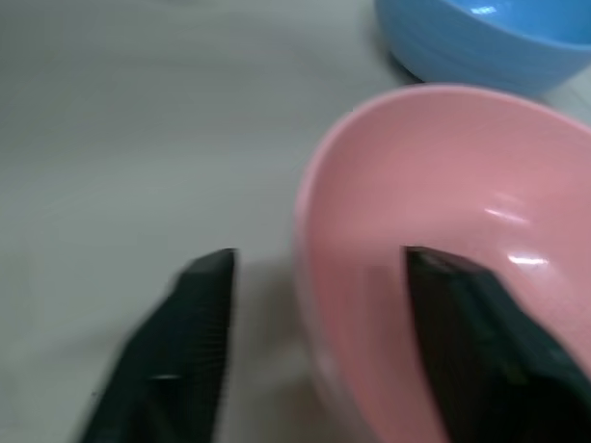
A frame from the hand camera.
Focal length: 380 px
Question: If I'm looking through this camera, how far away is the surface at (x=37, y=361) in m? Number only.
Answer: 0.105

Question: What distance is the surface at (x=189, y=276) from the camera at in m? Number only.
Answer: 0.081

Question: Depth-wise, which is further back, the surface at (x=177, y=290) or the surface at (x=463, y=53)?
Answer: surface at (x=463, y=53)

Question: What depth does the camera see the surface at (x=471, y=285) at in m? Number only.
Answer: 0.073

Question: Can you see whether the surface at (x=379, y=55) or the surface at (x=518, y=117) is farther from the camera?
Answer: surface at (x=379, y=55)

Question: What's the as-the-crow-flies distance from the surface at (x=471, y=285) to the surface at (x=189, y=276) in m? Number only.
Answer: 0.057

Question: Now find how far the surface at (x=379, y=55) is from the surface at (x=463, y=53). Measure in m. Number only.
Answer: 0.066

